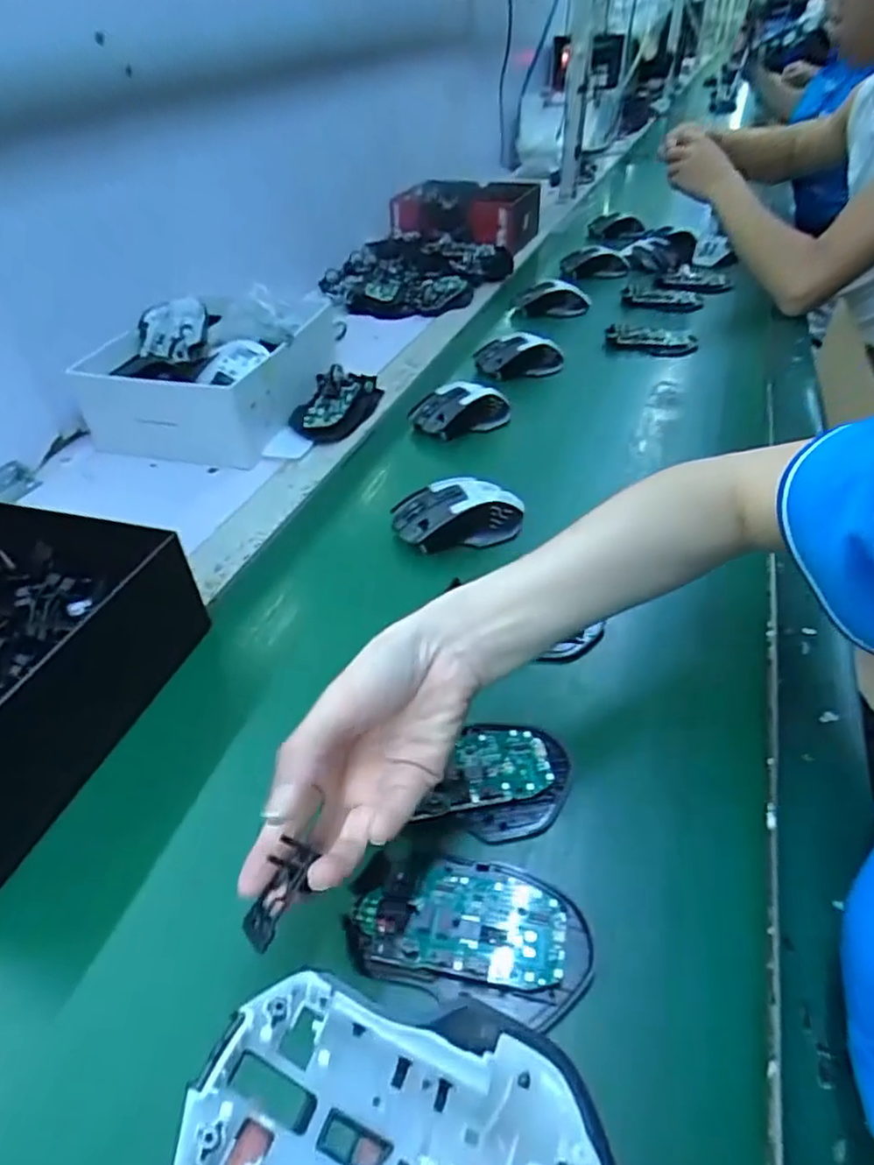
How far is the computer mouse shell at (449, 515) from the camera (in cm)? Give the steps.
Edges: (390, 521), (524, 508)
Real size ≈ 11.4 cm
Size in the image = √((524 − 390)² + (521 − 508)²) = 135 px
Focal length ≈ 650 px
Depth = focal length × real size / size in the image = 650 × 11.4 / 135 = 54.9 cm
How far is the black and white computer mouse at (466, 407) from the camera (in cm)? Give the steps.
Edges: (409, 420), (507, 399)
Real size ≈ 10.8 cm
Size in the image = √((507 − 409)² + (420 − 399)²) = 100 px
Depth = focal length × real size / size in the image = 650 × 10.8 / 100 = 70.2 cm
